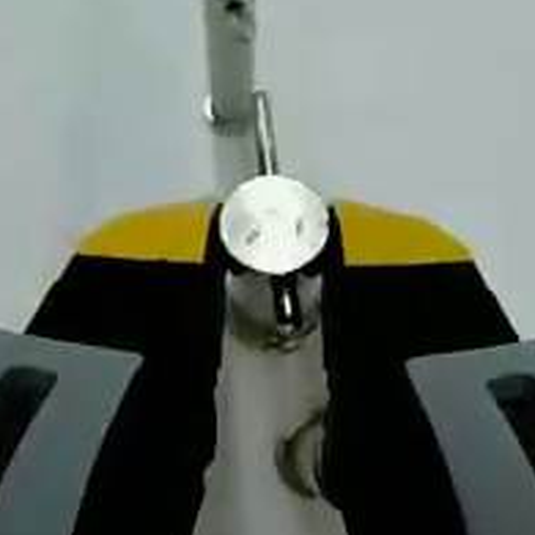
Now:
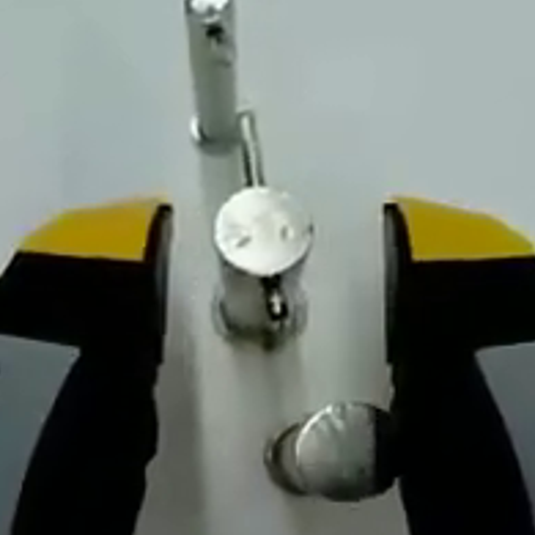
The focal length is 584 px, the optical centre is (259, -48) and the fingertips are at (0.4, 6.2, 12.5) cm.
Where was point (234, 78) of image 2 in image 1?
[252, 56]
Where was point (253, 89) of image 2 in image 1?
[269, 68]
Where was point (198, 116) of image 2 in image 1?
[212, 95]
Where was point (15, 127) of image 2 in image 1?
[22, 104]
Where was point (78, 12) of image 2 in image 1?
out of view
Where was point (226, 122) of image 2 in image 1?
[241, 102]
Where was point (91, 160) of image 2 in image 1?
[104, 140]
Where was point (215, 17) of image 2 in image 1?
out of view
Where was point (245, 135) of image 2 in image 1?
[259, 118]
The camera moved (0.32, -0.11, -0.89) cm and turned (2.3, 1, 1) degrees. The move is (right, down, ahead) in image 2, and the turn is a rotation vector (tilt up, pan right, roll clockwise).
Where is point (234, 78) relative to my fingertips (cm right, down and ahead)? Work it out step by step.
In image 1: (252, 56)
Lens distortion: small
Corrected for the turn = (252, 56) rotated by (-2.3, -1, -1) degrees = (244, 81)
Disparity in x = 244 − 234 = 10 px
Pixels from centre = 244 − 259 = -15 px
Depth = (focal length × move right − pixels from centre × move ahead) ÷ disparity = (584 × 0.32 − (-15) × (-0.89)) ÷ 10 = (186.88 − 13.35) ÷ 10 = 173.53 ÷ 10 = 17.4 cm
Right of the camera = (x − centre x) × depth ÷ focal length = (234 − 259) × 17.4 ÷ 584 = -0.7 cm
Down from the camera = (y − centre y) × depth ÷ focal length = (78 − (-48)) × 17.4 ÷ 584 = 3.8 cm
Offset = (right, down, depth) − fingertips = (-0.7, 3.8, 17.4) − (0.4, 6.2, 12.5) = (-1.1, -2.4, 4.9) cm
Between the fingers? no
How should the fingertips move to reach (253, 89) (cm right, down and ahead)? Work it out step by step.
In image 1: (269, 68)
Lens distortion: small
Corrected for the turn = (269, 68) rotated by (-2.3, -1, -1) degrees = (261, 92)
Disparity in x = 261 − 253 = 8 px, too small to triangulate
Depth by eye ≈ 21.0 cm
Right of the camera = (x − centre x) × depth ÷ focal length = (253 − 259) × 21.0 ÷ 584 = -0.2 cm
Down from the camera = (y − centre y) × depth ÷ focal length = (89 − (-48)) × 21.0 ÷ 584 = 4.9 cm
Offset = (right, down, depth) − fingertips = (-0.2, 4.9, 21.0) − (0.4, 6.2, 12.5) = (-0.6, -1.3, 8.5) cm
Between the fingers? no
